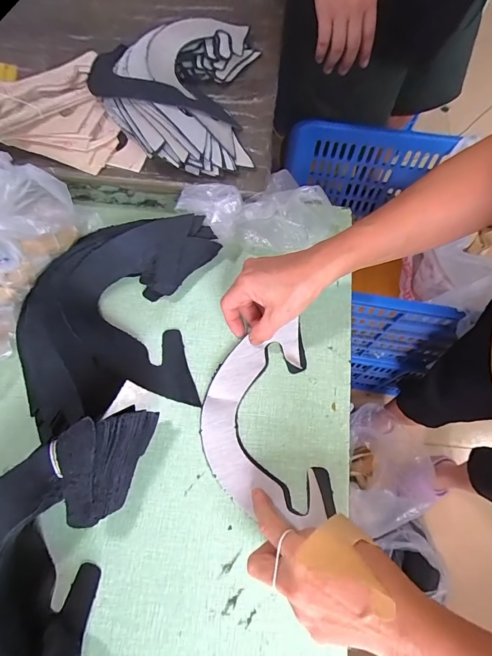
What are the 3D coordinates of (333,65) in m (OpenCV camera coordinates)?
(0.138, -0.415, 0.549)

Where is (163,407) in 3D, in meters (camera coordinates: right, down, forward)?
(-0.087, 0.084, 0.368)

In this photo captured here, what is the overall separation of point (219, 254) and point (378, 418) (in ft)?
2.205

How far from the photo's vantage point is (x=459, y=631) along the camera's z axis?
21.6cm

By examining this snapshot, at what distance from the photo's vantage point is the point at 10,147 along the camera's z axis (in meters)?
0.423

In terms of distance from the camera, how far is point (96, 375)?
35.3cm

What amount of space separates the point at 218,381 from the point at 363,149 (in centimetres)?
65.6

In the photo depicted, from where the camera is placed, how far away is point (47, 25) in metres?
0.549

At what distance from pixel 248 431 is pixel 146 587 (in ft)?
0.527

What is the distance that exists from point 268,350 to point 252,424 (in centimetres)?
8.3

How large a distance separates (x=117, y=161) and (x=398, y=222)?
0.332 metres

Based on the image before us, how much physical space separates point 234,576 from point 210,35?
0.640 metres

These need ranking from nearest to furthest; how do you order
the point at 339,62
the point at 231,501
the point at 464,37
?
the point at 231,501, the point at 339,62, the point at 464,37

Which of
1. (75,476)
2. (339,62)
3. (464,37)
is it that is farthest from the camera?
(464,37)

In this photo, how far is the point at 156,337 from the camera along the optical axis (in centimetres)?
39.6

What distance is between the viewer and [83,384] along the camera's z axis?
34.1 cm

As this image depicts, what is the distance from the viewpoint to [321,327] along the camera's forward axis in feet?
1.321

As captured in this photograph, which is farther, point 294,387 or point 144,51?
point 144,51

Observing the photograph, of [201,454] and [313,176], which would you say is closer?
[201,454]

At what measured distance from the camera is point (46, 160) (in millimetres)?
417

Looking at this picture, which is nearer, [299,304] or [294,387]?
[299,304]

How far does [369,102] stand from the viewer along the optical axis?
0.709m

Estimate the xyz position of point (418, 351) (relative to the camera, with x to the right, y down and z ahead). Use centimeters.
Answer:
(37.8, 5.1, 76.4)
